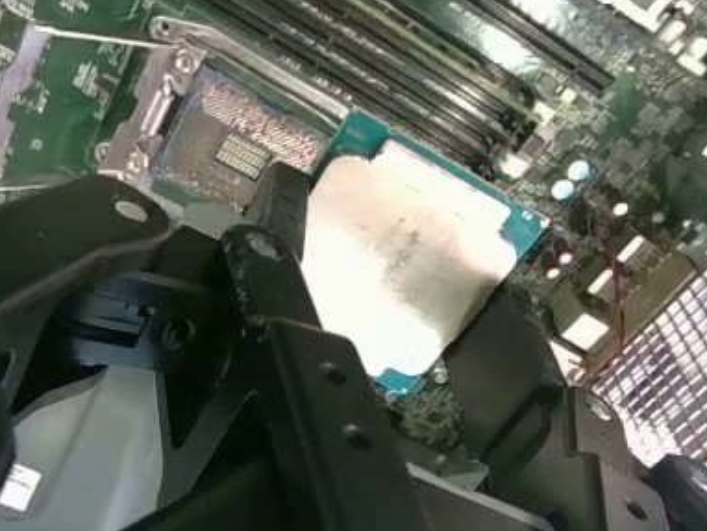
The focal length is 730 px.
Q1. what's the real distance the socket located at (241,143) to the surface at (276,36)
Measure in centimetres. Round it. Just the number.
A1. 4

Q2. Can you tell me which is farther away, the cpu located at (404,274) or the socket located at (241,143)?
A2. socket

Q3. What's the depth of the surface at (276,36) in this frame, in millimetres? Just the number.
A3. 267

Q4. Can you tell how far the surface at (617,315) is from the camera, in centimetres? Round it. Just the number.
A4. 30

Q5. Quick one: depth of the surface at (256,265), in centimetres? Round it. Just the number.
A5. 11

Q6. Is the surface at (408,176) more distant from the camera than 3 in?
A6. Yes.

